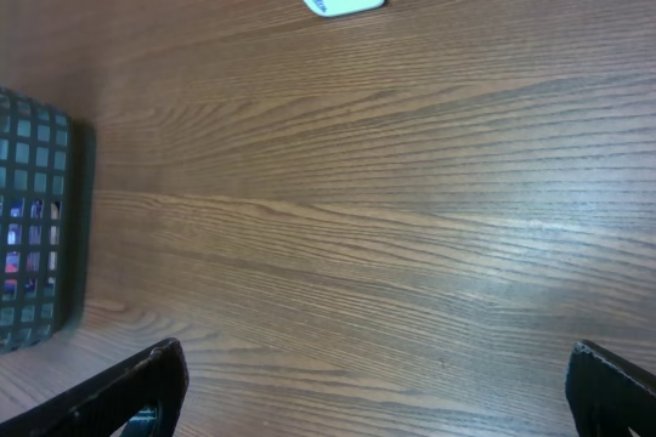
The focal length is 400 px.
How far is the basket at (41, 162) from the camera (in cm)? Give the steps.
Real span: about 33.3 cm
Edges: (41, 103), (41, 340)
Apparent span = 340 - 103 = 237 px
Distance = focal length * real span / apparent span = 400 * 33.3 / 237 = 56.2 cm
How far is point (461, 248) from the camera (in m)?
0.351
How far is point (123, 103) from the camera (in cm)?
59.9
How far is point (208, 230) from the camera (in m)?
0.494
